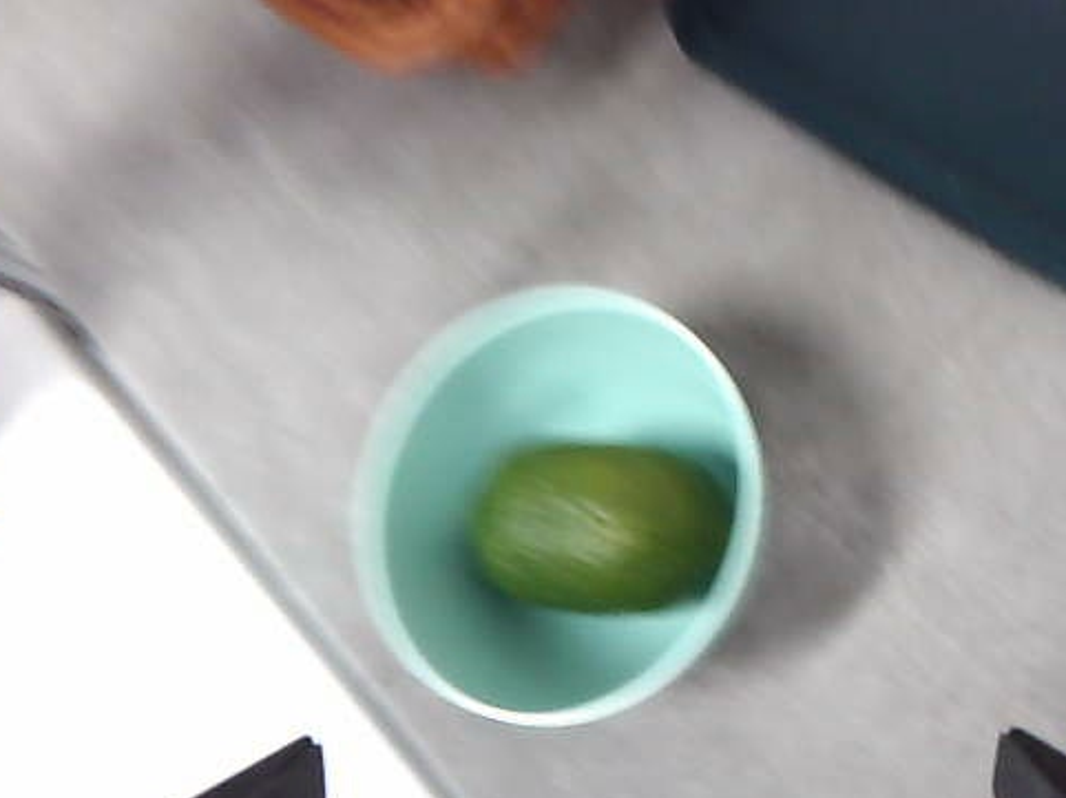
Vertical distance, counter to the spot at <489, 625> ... 0.030 meters
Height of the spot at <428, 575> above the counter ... 0.042 meters
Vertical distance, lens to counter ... 0.286 meters
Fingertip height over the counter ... 0.169 meters
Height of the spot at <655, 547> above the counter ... 0.047 meters
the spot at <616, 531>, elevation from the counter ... 0.052 meters
